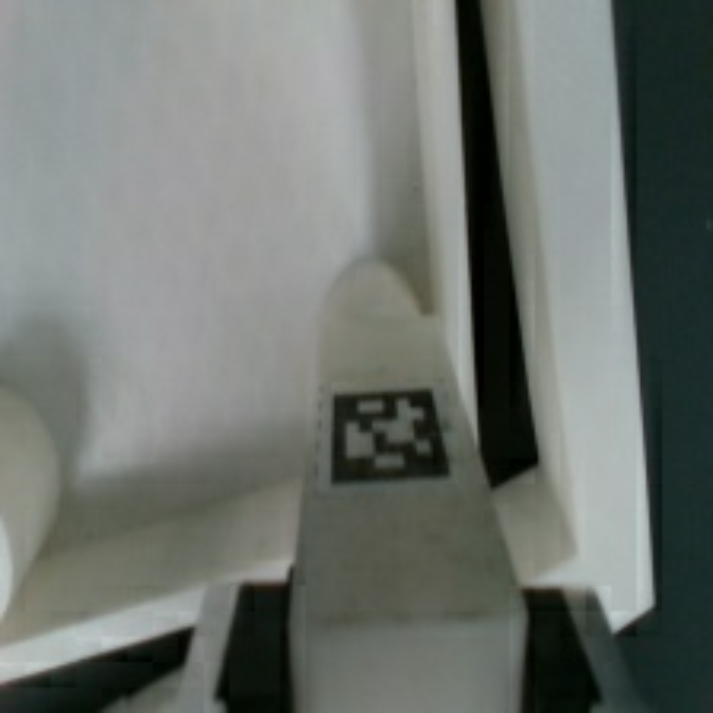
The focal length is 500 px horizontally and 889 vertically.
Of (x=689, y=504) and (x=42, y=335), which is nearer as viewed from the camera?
(x=42, y=335)

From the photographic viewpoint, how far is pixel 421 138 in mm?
138

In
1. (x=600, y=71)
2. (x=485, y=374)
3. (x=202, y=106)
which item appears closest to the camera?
(x=600, y=71)

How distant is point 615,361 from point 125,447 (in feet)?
0.455

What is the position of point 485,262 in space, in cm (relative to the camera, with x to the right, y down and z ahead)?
(3.7, -1.5, 15.0)

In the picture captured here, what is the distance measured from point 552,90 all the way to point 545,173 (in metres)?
0.010

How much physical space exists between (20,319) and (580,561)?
16.2 cm

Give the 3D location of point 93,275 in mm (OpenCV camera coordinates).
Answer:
(-75, -12, 142)

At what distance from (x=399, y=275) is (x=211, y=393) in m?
0.059

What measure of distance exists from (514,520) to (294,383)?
0.071 metres

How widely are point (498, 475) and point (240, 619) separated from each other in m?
0.109

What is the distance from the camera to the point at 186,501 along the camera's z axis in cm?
15.8

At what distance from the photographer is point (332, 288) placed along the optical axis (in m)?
0.145

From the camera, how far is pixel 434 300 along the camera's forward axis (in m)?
0.144

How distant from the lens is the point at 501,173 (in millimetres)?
145

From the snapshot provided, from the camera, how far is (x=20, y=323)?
143mm

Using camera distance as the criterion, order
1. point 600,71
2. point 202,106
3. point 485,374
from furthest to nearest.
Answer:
point 485,374, point 202,106, point 600,71

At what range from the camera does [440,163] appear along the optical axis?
0.432 ft

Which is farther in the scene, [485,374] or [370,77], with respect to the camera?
[485,374]

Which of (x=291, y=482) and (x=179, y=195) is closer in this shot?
(x=179, y=195)

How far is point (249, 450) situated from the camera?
0.509 feet

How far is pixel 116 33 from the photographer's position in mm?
129

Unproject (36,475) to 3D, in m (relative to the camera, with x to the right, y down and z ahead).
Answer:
(-0.094, 0.020, 0.146)
